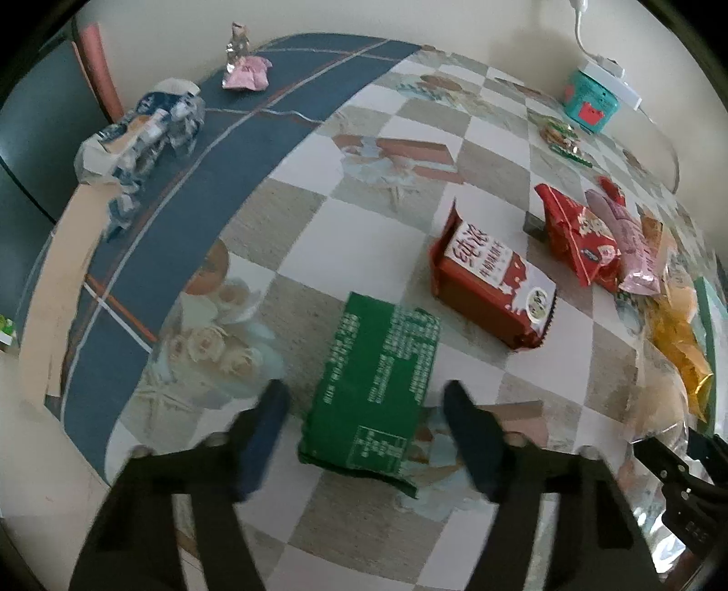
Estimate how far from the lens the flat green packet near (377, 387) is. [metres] Roughly 0.104 metres
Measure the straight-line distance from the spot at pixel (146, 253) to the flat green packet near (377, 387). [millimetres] Roughly 176 millimetres
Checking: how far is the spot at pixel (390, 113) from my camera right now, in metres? Roughly 0.208 metres
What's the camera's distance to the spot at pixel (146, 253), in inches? Roughly 5.8 inches
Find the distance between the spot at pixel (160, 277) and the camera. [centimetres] Roughly 14.2 centimetres
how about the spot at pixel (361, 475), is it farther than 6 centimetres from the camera Yes
